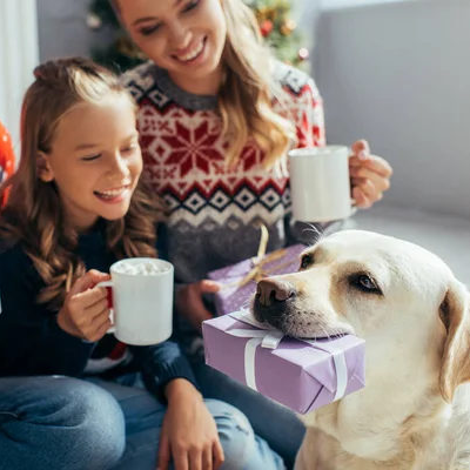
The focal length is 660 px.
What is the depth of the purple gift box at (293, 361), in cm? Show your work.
Edges: (203, 340), (365, 380)
Actual span ≈ 21.3 cm
Span in the image = √((365 − 203)² + (380 − 340)²) = 167 px
Distance = focal length × actual span ÷ span in the image = 660 × 21.3 ÷ 167 = 84.2 cm
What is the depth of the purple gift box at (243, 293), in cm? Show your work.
Edges: (211, 279), (305, 246)
Actual span ≈ 20.9 cm
Span in the image = √((305 − 211)² + (279 − 246)²) = 100 px
Distance = focal length × actual span ÷ span in the image = 660 × 20.9 ÷ 100 = 137.9 cm
